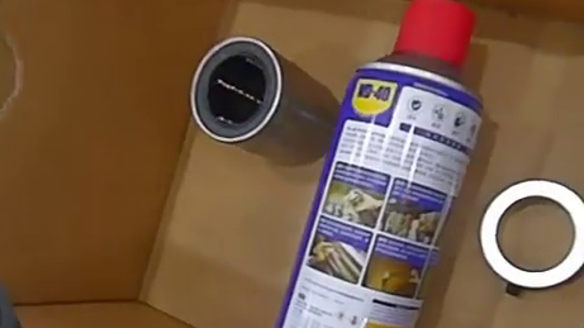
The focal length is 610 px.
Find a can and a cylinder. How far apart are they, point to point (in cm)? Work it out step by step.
Can: pixel (376, 200), depth ≈ 26.7 cm
Cylinder: pixel (241, 88), depth ≈ 30.2 cm
Gap across the image ≈ 8.7 cm
Depth gap = 30.2 − 26.7 = 3.5 cm
Straight-line distance = √(gap across the image² + depth gap²) = √(8.7² + 3.5²) = 9.4 cm
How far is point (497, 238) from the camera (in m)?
0.291
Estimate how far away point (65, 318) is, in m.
0.319
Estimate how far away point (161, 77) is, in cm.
35.1
